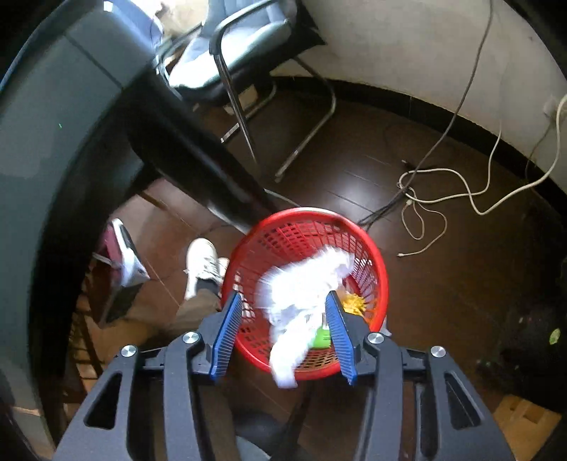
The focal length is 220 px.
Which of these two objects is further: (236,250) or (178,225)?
(178,225)

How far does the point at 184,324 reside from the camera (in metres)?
0.325

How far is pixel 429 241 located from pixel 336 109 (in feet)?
2.292

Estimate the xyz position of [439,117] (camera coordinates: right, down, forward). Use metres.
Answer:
(0.605, -0.489, 0.592)

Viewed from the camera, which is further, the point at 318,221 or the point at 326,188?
the point at 326,188

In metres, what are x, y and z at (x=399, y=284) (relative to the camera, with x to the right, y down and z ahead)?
(0.327, 0.121, 0.558)

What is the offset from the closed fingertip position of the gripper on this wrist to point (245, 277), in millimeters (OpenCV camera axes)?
(-56, 12, 164)

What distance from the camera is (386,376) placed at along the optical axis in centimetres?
5.4

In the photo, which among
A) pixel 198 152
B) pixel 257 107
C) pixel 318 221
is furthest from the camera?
pixel 257 107

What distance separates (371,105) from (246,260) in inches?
36.16

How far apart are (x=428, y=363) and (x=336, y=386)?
0.617 meters

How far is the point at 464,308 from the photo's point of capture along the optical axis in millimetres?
455

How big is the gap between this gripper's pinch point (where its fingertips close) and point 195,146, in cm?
15.9

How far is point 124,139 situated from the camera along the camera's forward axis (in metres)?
0.127

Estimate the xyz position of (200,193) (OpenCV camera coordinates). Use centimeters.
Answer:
(-9.9, -5.7, 23.8)

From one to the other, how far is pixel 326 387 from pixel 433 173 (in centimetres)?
78.1

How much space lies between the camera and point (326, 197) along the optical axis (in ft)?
2.393

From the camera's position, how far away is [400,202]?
0.627 metres

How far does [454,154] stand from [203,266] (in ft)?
3.152

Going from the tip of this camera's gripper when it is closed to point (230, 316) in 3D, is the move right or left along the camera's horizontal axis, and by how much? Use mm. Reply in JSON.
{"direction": "left", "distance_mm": 25}

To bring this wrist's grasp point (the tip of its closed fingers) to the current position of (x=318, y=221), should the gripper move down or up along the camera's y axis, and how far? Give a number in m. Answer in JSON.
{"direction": "up", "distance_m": 0.062}

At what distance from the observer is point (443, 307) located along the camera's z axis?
1.591 feet

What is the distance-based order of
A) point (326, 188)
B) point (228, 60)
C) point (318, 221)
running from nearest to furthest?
point (318, 221) < point (228, 60) < point (326, 188)

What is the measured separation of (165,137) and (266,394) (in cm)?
73.5

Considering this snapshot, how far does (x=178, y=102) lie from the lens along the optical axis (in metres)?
0.139

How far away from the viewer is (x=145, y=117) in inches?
4.91

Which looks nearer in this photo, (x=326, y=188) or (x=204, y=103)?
(x=204, y=103)
